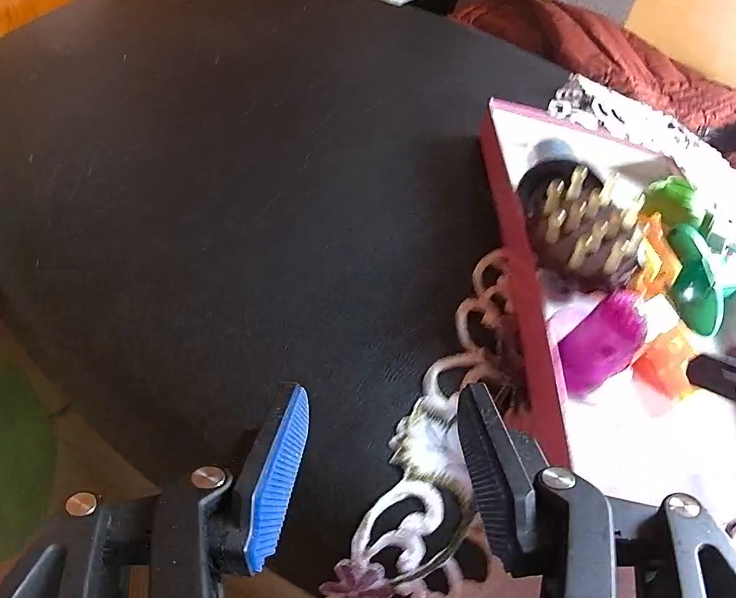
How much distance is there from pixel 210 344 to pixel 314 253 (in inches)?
2.81

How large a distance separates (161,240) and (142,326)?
0.173 feet

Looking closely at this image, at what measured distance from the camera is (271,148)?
0.883 feet

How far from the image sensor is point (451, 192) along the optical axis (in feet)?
0.883

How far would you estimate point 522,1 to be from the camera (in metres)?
0.689

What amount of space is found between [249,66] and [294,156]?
0.449 feet

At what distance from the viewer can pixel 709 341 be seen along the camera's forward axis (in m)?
0.227

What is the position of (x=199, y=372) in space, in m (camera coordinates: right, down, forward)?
(-0.073, 0.032, 0.179)

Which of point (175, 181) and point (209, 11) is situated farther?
point (209, 11)

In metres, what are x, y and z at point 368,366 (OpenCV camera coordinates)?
(0.000, 0.030, 0.192)

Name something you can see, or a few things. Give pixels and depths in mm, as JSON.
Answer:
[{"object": "black counter", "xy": [221, 178], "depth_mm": 247}]

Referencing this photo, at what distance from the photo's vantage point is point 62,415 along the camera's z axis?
16.1 centimetres

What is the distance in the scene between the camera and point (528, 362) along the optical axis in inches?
7.70

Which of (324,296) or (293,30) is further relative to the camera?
(293,30)

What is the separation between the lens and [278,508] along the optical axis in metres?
0.084

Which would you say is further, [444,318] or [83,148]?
[83,148]

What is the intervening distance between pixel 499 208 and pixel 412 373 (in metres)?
0.124

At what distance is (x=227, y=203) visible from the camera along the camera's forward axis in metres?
0.236
